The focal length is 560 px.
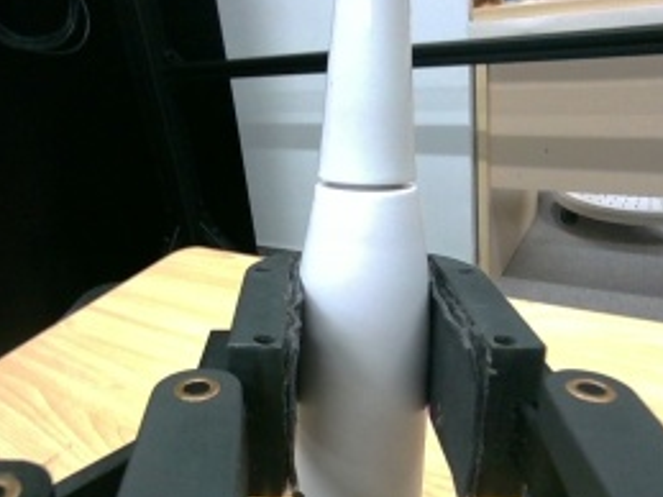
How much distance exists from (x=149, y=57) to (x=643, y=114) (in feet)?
3.59

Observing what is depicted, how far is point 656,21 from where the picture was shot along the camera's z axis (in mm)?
1034

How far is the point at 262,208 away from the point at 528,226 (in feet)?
2.77

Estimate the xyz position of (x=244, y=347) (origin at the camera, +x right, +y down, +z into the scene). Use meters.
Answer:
(-0.012, 0.013, 0.075)

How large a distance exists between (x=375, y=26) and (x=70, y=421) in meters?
0.36

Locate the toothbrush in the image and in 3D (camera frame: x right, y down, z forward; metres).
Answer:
(359, 331), at (0.005, 0.014, 0.093)

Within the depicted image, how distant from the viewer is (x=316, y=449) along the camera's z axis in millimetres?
102

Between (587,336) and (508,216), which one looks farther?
(508,216)

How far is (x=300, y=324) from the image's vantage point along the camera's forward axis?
9.3 centimetres

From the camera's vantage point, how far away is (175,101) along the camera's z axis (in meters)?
1.39

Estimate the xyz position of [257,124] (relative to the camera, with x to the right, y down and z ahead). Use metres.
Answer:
(-0.211, -0.350, 1.580)

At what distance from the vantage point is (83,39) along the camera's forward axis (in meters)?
1.35

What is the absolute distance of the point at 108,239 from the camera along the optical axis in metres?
1.49

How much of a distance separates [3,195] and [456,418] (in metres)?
1.40

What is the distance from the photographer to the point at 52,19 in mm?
1276

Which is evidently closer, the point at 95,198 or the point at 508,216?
the point at 95,198

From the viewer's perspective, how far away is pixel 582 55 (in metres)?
0.91

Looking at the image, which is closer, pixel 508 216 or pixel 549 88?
pixel 549 88
